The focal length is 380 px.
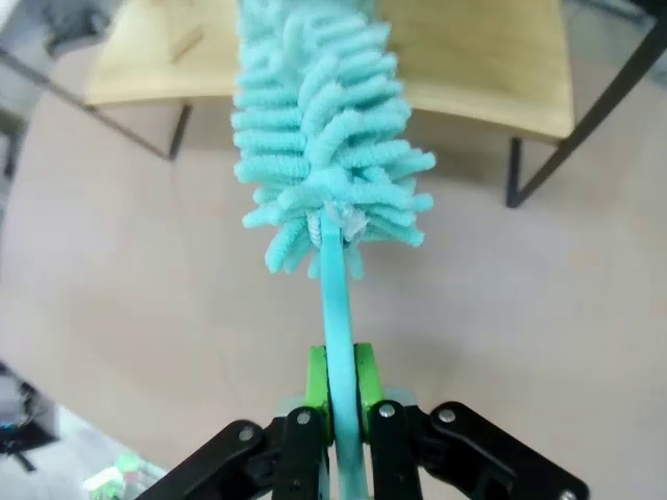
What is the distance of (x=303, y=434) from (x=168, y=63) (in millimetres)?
314

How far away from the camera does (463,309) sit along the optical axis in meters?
0.345

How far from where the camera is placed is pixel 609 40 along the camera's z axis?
0.977 ft

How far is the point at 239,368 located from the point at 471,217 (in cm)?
30.6

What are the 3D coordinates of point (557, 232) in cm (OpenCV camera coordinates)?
(21.9, -2.8, 31.8)

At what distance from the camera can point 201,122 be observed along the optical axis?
1.572 ft

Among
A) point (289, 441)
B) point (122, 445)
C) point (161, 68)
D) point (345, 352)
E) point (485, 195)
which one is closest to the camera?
point (289, 441)

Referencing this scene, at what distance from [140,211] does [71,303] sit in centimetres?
21.0

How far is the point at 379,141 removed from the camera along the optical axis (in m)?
0.147

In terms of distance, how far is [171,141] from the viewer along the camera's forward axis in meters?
0.498

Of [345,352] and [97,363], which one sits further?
[97,363]

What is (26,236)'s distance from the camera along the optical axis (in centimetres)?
57.1

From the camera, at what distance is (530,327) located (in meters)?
0.320

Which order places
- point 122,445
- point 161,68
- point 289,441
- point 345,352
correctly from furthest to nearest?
1. point 122,445
2. point 161,68
3. point 345,352
4. point 289,441

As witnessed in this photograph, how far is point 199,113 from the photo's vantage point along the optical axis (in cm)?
48.3

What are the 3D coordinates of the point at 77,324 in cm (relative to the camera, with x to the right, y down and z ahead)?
(-40.9, 10.3, 52.3)

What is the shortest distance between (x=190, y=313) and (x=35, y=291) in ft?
1.229

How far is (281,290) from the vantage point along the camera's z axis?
16.30 inches

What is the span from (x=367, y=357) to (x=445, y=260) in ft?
0.809

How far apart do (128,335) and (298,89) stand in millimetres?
481

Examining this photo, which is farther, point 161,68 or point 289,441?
point 161,68

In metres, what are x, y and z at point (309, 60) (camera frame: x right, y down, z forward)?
(-0.008, -0.084, 0.145)
